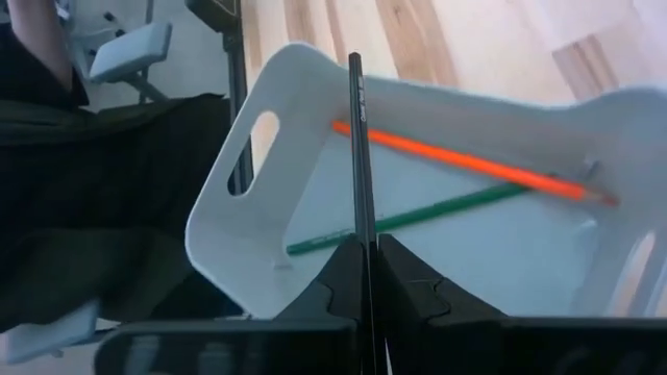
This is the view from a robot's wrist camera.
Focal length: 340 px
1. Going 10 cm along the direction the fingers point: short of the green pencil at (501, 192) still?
Nope.
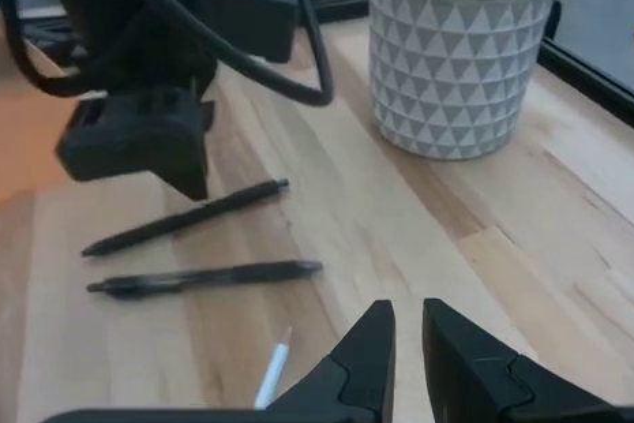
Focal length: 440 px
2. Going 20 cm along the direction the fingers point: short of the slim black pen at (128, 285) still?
Nope.
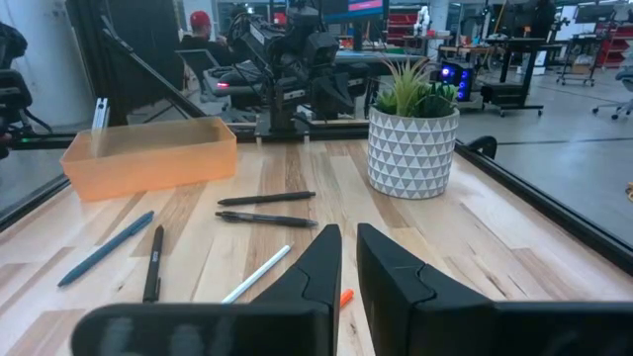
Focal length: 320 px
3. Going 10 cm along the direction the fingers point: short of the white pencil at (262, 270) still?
Yep.
